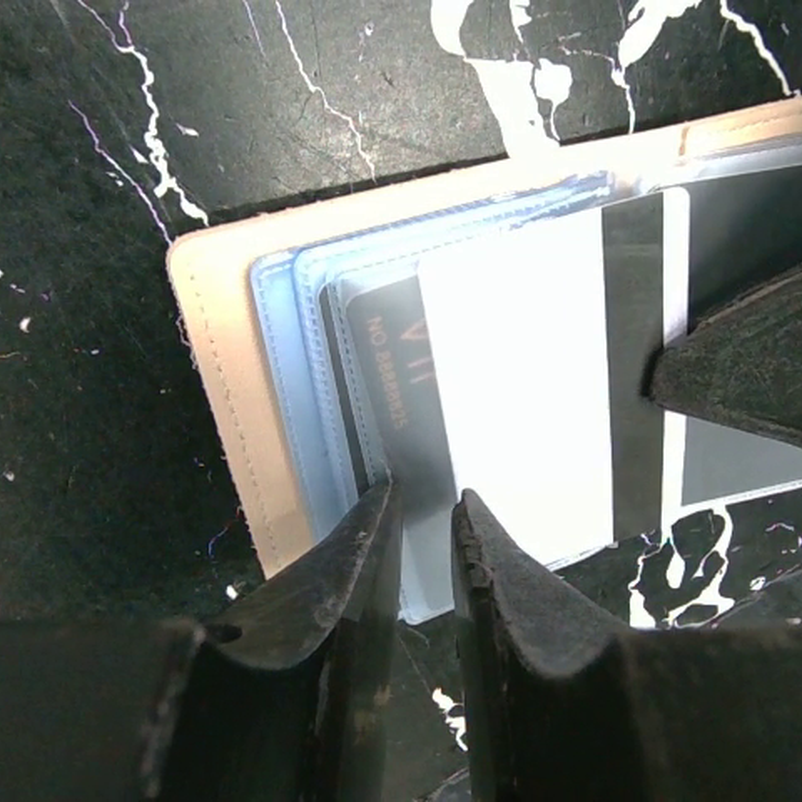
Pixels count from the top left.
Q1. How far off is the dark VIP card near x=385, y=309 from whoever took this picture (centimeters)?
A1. About 13.1 cm

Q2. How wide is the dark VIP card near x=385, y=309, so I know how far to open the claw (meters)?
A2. About 0.013 m

